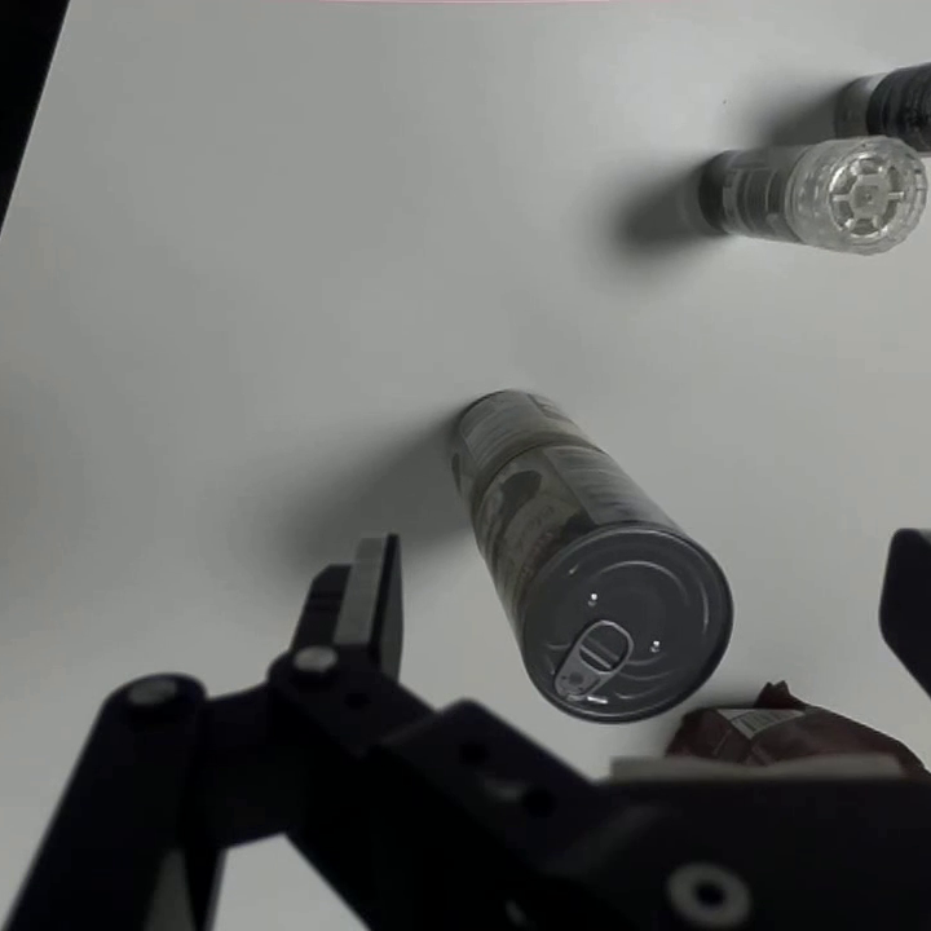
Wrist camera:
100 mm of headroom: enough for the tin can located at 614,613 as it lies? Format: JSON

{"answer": false}

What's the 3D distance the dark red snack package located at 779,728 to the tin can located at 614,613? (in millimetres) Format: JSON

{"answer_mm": 281}

